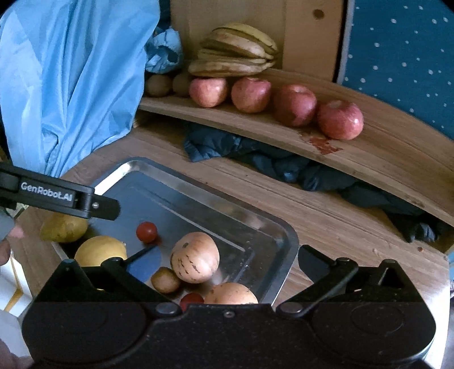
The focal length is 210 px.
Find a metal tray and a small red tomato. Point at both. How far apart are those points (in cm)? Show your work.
Metal tray: pixel (257, 245), depth: about 23.6 cm
Small red tomato: pixel (147, 231), depth: about 22.9 cm
Difference across the image: about 12.8 cm
Depth difference = 23.6 - 22.9 = 0.7 cm
Distance = sqrt(difference across the image^2 + depth difference^2) = sqrt(12.8^2 + 0.7^2) = 12.8 cm
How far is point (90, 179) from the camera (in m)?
0.316
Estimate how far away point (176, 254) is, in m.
0.185
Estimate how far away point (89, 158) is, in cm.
36.1
